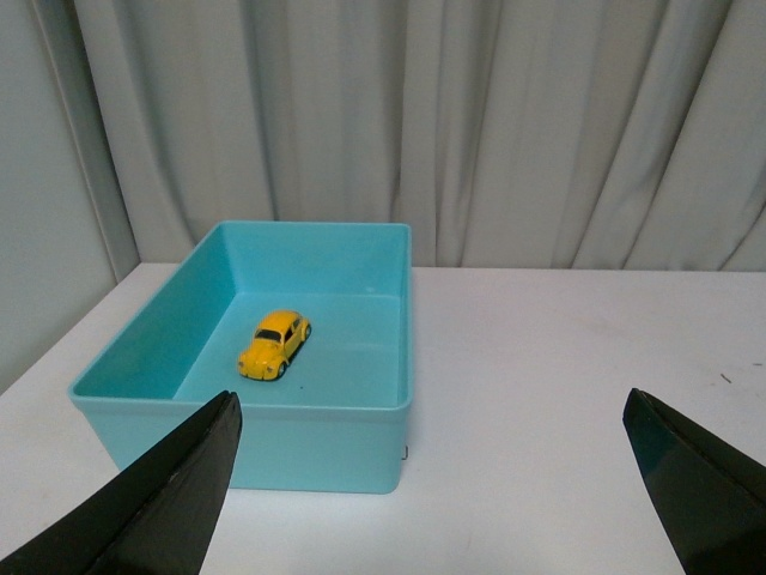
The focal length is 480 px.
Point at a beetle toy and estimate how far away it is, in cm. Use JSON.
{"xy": [273, 343], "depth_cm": 47.2}
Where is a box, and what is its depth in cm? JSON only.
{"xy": [301, 449], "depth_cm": 34.5}
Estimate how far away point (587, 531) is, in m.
0.353
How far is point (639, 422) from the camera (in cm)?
9.6
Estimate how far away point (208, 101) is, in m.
0.556
